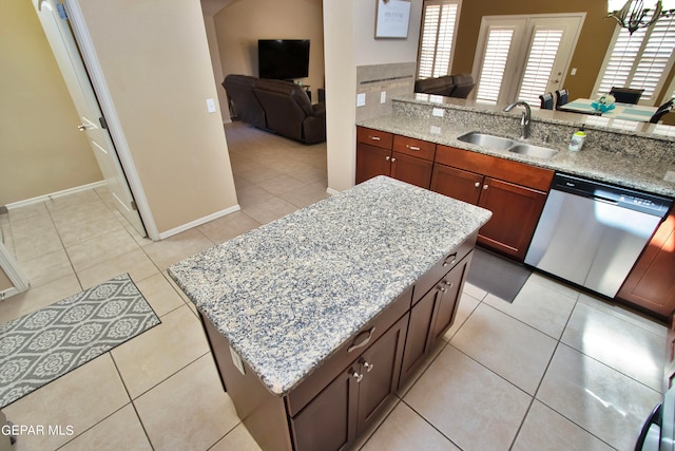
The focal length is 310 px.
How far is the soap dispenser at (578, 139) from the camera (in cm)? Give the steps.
Edge pixels: (581, 129), (573, 151)
Actual span ~ 16.9 cm
Apparent span = sqrt((581 - 573)**2 + (151 - 129)**2) = 23 px
Depth = focal length * actual span / apparent span = 310 * 16.9 / 23 = 227.8 cm
